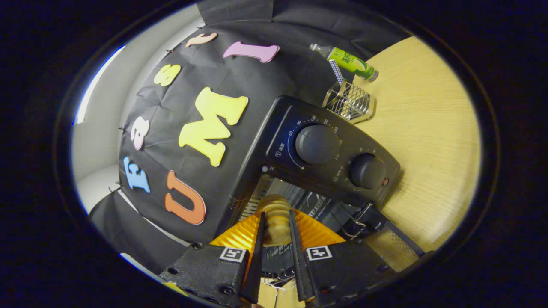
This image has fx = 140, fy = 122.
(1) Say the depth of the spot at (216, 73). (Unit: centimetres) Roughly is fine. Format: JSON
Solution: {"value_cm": 57}
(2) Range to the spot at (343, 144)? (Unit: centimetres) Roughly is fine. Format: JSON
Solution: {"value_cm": 11}
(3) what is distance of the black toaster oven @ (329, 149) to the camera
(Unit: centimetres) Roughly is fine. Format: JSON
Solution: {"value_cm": 10}
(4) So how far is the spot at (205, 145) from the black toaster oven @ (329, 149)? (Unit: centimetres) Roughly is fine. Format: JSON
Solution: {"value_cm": 60}
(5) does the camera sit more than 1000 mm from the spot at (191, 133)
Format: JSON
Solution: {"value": false}
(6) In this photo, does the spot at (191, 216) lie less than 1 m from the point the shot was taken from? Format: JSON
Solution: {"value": true}
